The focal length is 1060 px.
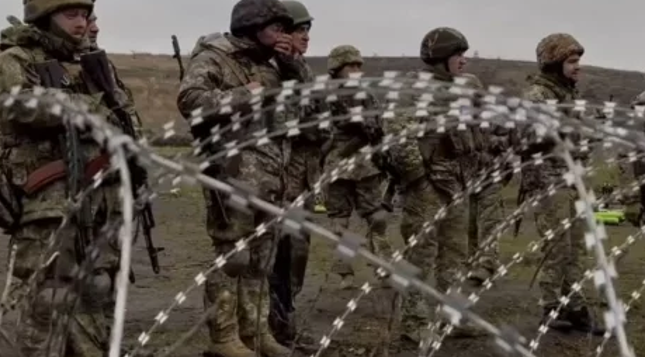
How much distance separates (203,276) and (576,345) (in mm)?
4908

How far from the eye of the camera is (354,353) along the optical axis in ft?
20.9

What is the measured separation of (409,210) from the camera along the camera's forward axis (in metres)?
7.00

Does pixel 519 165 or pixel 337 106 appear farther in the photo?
pixel 337 106

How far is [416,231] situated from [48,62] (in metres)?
2.97

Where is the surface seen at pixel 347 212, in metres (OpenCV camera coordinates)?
(0.21, 0.28, 8.70)

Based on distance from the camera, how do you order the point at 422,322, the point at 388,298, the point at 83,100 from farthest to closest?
the point at 388,298 → the point at 422,322 → the point at 83,100

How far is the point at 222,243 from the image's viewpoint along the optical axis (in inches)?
225

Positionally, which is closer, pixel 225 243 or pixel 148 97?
pixel 225 243

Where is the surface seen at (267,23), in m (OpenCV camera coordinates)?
(-0.30, -0.85, 5.79)

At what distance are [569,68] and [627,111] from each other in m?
5.00

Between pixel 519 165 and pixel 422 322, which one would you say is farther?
pixel 422 322

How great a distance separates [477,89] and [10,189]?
313cm

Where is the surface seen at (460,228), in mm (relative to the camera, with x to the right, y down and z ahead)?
(915, 331, 7000)

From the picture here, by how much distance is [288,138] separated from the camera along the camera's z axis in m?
6.19

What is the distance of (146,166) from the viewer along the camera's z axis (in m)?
1.76

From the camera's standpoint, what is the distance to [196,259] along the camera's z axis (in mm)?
10211

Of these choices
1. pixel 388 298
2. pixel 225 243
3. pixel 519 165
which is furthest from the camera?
pixel 388 298

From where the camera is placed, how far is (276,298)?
643 centimetres

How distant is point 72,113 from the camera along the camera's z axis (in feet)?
6.41

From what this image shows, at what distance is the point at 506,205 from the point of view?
47.8ft

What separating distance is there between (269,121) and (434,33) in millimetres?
1890

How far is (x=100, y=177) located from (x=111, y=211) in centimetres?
265
